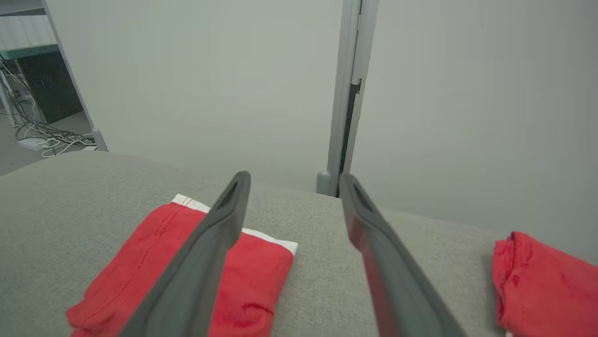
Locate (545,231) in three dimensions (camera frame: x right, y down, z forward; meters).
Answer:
(0.612, 0.167, 0.538)

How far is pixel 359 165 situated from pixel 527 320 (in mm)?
461

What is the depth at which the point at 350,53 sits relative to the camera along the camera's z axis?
1.654ft

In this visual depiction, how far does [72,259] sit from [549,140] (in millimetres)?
818

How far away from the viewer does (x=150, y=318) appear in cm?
5.0

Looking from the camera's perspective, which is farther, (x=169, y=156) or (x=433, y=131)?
(x=169, y=156)

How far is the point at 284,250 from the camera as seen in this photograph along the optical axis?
23.0cm

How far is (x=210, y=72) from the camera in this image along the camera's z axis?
0.639 metres

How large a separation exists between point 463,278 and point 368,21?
0.471 meters

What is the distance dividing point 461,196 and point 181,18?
0.853m

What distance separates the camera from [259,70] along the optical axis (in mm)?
588

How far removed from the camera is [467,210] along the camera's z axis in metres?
0.582

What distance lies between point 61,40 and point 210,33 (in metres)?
0.650

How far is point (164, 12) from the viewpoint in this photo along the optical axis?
601 mm

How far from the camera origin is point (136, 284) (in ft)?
0.591

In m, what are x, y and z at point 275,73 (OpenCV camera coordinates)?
(-0.057, -0.230, 0.579)

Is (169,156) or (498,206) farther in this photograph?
(169,156)

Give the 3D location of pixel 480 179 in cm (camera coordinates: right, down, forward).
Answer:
(43.3, 3.6, 53.7)

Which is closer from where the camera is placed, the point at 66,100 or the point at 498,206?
the point at 498,206

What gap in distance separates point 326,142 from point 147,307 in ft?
1.935

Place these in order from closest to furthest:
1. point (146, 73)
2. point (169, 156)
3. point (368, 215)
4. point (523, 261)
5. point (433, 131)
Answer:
1. point (368, 215)
2. point (523, 261)
3. point (433, 131)
4. point (146, 73)
5. point (169, 156)

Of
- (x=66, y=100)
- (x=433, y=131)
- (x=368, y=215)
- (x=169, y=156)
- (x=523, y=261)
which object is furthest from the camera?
(x=66, y=100)

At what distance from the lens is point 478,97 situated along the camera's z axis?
0.463m
